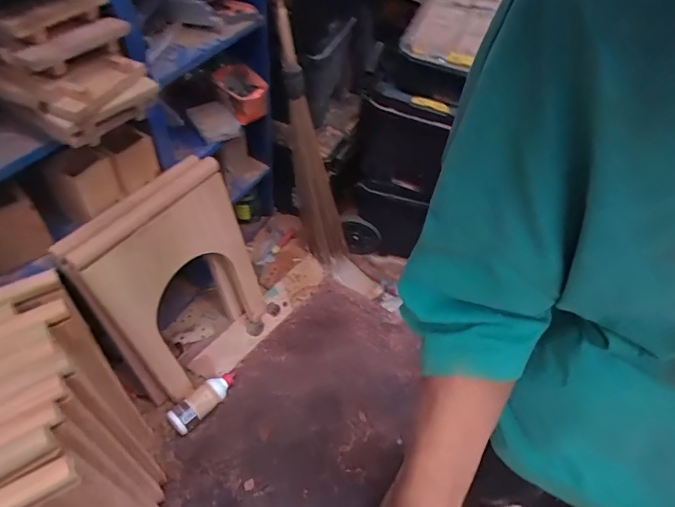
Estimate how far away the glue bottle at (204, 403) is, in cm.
118.4
